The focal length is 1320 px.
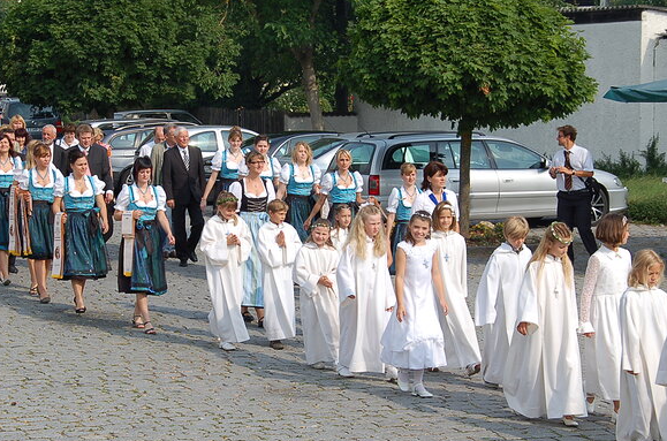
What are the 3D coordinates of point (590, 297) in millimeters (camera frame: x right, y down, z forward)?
(1807, 543, 9347)

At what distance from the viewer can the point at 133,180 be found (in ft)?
43.6

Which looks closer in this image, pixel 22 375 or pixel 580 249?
pixel 22 375

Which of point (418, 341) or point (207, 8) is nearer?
point (418, 341)

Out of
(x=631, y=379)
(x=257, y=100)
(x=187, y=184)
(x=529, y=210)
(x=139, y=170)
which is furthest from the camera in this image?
(x=257, y=100)

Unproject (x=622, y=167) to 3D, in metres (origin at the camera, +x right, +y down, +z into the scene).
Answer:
(6.12, -1.12, 28.13)

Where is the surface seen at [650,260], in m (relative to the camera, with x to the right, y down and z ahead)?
(2.03, 0.26, 8.53)

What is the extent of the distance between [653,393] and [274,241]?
451 cm

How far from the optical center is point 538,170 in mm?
19579

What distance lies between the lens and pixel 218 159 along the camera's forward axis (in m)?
15.6

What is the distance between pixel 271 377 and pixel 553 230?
8.93 feet

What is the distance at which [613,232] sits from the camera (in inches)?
363

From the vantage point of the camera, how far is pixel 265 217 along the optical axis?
1369cm

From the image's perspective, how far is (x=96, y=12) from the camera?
30.1 metres

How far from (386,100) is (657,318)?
936 cm

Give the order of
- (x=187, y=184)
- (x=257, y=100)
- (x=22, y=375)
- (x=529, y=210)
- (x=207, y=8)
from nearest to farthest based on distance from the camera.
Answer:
(x=22, y=375), (x=187, y=184), (x=529, y=210), (x=207, y=8), (x=257, y=100)

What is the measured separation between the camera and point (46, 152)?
14.0 m

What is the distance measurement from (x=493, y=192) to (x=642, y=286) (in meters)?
10.8

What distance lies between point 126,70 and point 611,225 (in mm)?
22703

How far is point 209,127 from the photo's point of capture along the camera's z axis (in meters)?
25.0

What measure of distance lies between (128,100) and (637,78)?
11763 mm

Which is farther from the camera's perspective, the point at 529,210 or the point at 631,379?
the point at 529,210

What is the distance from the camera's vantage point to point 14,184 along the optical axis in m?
15.1
